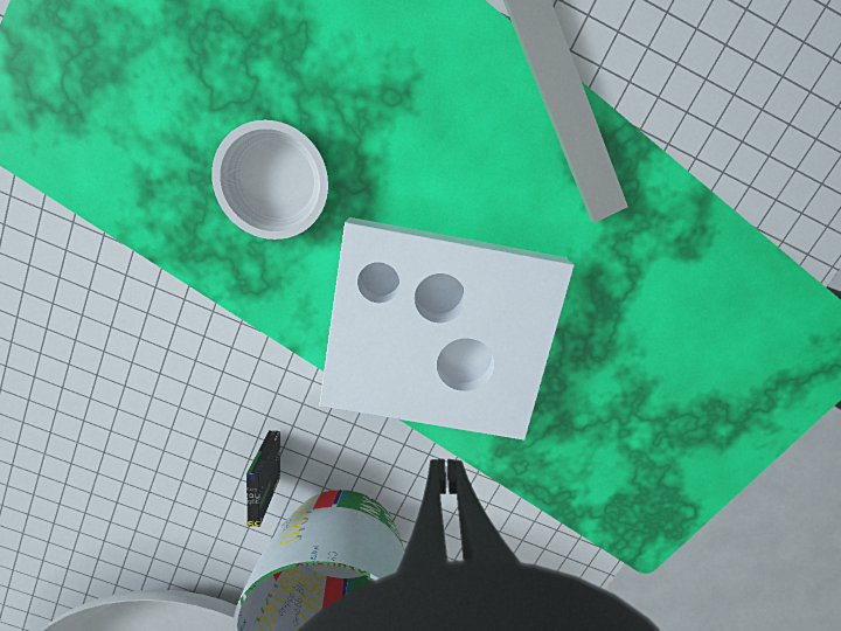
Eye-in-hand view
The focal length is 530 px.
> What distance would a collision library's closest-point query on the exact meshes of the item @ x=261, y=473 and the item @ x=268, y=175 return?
~14.3 centimetres
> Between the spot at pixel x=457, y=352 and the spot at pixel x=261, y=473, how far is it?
~14.8 centimetres
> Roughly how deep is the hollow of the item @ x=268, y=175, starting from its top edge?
~1.6 centimetres
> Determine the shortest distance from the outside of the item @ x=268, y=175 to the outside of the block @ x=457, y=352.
~1.5 centimetres
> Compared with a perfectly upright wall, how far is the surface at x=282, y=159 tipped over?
~90 deg
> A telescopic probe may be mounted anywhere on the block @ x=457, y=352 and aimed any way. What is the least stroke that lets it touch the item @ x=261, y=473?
~4.6 centimetres
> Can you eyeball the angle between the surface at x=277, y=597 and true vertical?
~11 deg
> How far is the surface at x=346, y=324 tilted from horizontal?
~0 deg
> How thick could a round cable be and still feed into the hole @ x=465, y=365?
~3.7 centimetres
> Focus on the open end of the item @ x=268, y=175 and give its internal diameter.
~5.8 centimetres
